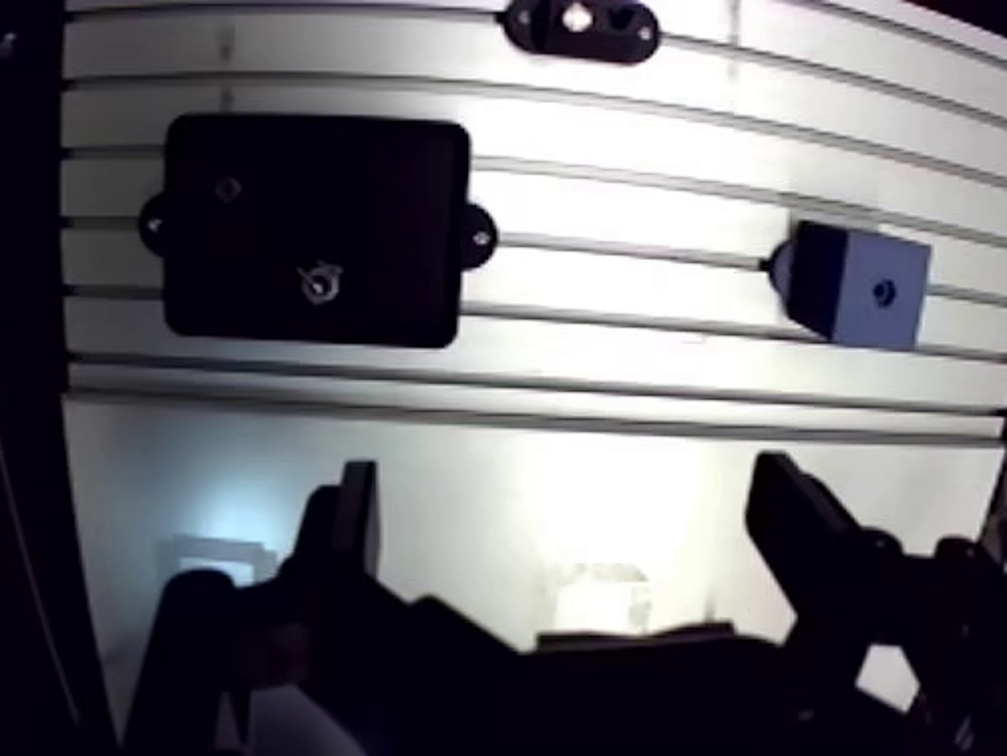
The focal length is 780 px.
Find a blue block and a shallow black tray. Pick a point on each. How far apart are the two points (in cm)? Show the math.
Blue block: pixel (861, 284), depth ~ 45.2 cm
Shallow black tray: pixel (250, 179), depth ~ 48.9 cm
Difference across the image ~ 41.0 cm
Depth difference = 48.9 - 45.2 = 3.7 cm
Straight-line distance = sqrt(difference across the image**2 + depth difference**2) = sqrt(41.0**2 + 3.7**2) = 41.2 cm
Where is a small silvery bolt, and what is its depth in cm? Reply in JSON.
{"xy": [320, 284], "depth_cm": 50.9}
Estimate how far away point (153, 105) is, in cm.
47.9
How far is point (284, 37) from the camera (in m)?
0.468
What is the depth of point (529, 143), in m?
0.492
